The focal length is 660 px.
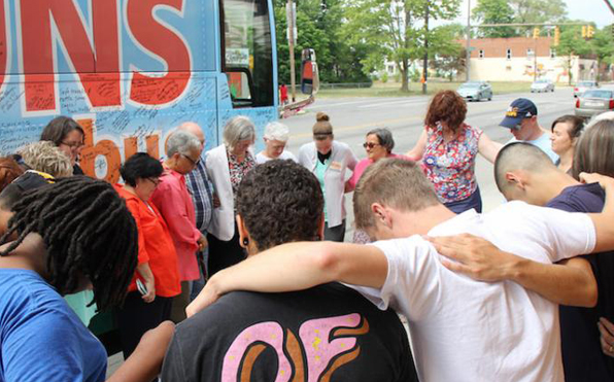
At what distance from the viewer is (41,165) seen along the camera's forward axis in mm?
4148

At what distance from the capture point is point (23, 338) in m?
1.59

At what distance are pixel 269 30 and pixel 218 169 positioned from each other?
10.4 feet

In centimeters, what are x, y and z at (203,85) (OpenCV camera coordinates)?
(-110, -112, 712)

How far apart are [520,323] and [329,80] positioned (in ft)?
219

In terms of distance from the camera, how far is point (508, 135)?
23.6 meters

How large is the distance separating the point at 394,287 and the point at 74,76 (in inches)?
188

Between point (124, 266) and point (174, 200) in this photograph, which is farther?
point (174, 200)

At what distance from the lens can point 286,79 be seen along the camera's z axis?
2156 inches

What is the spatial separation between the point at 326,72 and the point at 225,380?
2670 inches

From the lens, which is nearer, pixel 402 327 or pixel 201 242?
pixel 402 327

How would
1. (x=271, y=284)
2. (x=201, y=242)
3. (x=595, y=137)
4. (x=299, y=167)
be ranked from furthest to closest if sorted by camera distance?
(x=201, y=242)
(x=595, y=137)
(x=299, y=167)
(x=271, y=284)

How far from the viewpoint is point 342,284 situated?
1777 mm

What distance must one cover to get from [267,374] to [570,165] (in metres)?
4.24

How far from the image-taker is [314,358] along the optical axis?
166 cm

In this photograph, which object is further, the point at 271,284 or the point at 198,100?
the point at 198,100

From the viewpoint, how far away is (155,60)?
645 cm

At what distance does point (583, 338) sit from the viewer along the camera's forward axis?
2.34 m

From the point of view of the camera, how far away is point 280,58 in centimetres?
5571

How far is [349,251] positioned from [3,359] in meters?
0.87

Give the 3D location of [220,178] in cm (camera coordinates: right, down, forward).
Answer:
(-76, -11, 586)

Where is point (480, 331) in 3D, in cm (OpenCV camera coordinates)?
(47, 38, 180)

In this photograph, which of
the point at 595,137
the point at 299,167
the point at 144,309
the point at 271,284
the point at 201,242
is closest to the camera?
the point at 271,284
